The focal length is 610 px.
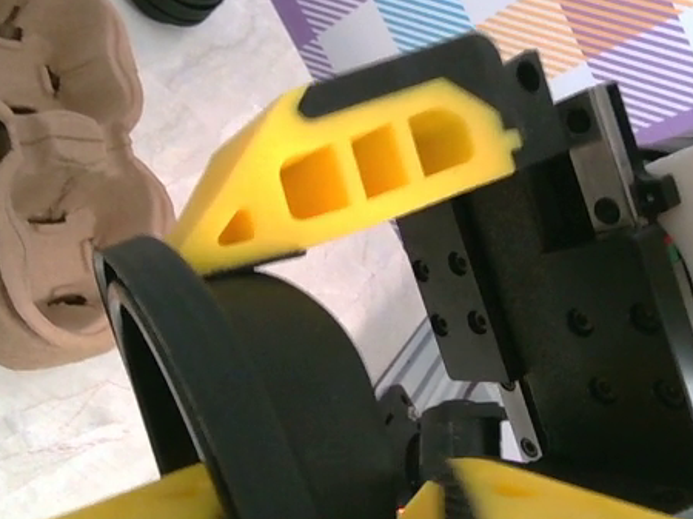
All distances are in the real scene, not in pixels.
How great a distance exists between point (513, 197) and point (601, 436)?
5.8 cm

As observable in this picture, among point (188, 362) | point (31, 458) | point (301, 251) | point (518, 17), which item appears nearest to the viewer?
point (188, 362)

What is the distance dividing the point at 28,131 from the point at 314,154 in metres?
0.25

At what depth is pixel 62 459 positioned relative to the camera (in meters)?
0.36

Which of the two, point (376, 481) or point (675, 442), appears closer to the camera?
point (376, 481)

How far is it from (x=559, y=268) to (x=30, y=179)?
26.3 cm

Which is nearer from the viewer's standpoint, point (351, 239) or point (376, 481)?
point (376, 481)

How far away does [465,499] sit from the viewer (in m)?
0.08

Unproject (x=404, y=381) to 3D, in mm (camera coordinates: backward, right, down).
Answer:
(-640, 61, 129)

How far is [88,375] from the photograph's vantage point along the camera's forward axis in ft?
1.26

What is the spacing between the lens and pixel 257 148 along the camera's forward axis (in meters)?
0.10

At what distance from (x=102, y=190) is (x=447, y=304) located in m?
0.25

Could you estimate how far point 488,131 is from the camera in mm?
106

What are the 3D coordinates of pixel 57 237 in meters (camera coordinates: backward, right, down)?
(-0.332, -0.160, -0.012)

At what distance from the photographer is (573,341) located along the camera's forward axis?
13.5cm

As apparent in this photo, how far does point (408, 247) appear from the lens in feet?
0.55

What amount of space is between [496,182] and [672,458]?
0.226 ft

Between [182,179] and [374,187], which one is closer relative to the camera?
[374,187]

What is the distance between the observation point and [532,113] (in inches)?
4.39

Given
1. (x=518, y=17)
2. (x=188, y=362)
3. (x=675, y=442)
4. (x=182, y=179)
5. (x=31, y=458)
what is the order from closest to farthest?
(x=188, y=362)
(x=675, y=442)
(x=31, y=458)
(x=182, y=179)
(x=518, y=17)

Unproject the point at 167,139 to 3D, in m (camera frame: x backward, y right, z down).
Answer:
(-0.494, -0.147, -0.098)

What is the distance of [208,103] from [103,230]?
228mm

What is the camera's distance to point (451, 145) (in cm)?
10.9
